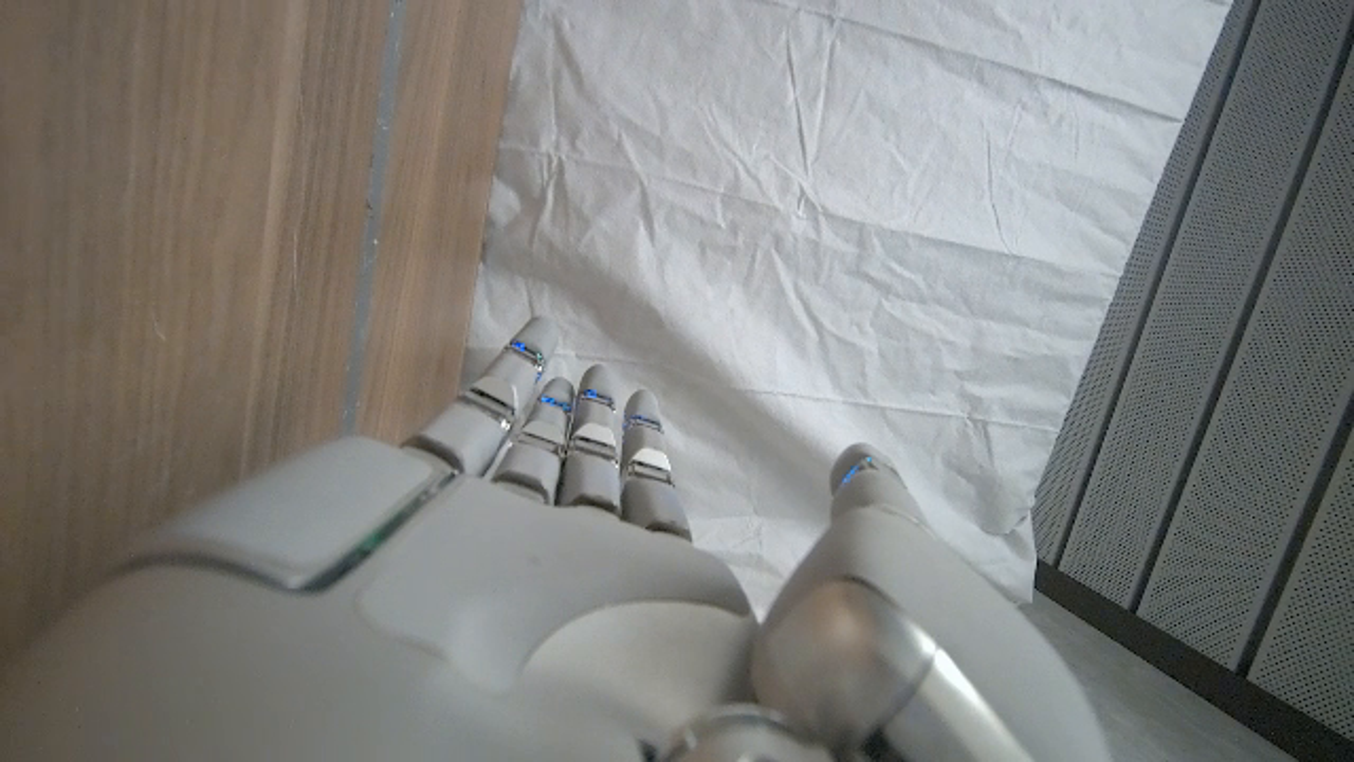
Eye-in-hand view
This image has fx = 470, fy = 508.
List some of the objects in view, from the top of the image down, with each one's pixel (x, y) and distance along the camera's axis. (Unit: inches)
- brown wooden panel: [455, 53]; 14.0 in
- white cloth sheet: [813, 229]; 22.1 in
- gray perforated panel: [1056, 494]; 53.9 in

